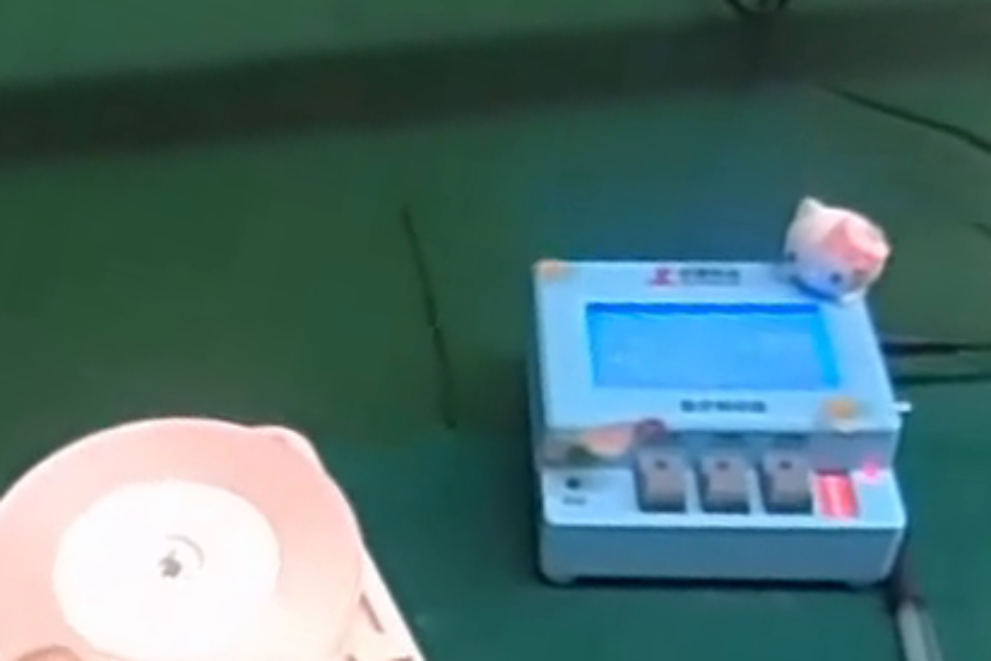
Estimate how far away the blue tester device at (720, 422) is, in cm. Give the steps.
Opposite edges: (530, 422), (903, 422)
Real span ~ 11.3 cm
Span in pixels = 903 - 530 = 373 px
Focal length ~ 1660 px
Depth = focal length * real span / span in pixels = 1660 * 11.3 / 373 = 50.3 cm
